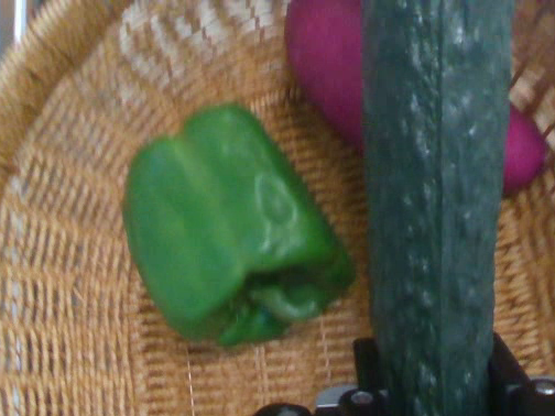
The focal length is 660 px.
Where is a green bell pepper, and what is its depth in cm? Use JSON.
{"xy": [239, 258], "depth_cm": 21.9}
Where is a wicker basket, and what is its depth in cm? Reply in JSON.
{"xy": [88, 412], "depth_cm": 26.4}
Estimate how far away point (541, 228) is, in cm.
24.3
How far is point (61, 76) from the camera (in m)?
0.25
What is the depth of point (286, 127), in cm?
27.6
